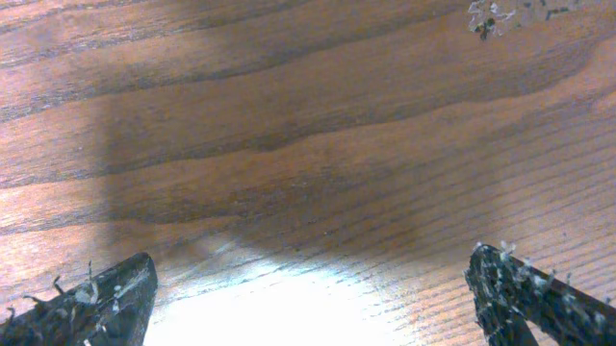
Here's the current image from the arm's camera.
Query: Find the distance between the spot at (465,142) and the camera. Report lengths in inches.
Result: 4.5
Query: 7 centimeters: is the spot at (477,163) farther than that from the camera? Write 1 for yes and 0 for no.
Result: 1
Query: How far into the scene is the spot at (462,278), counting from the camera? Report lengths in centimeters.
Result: 11.8
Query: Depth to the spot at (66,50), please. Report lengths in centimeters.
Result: 9.7
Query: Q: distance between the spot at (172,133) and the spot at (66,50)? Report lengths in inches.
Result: 1.6
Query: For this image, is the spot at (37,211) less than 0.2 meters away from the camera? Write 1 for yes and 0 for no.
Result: 1
